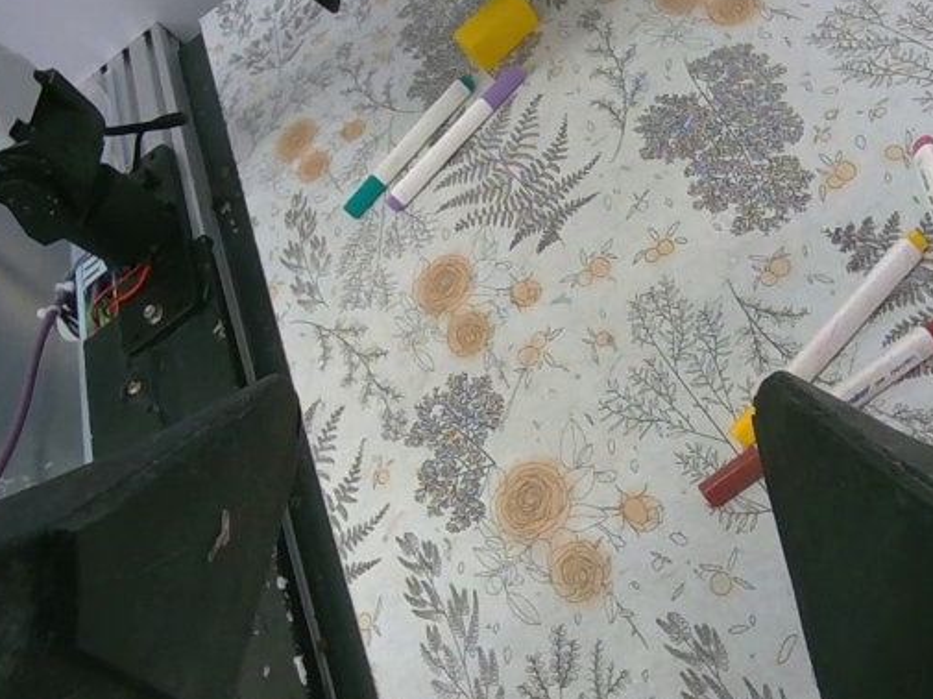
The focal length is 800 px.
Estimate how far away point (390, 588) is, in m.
0.397
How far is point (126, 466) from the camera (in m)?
0.097
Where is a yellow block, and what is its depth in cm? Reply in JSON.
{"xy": [503, 23], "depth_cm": 52.7}
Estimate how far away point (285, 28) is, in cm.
69.4
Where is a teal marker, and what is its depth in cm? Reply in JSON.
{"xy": [460, 89], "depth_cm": 54.0}
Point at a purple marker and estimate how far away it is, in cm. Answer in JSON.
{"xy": [508, 80], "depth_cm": 52.6}
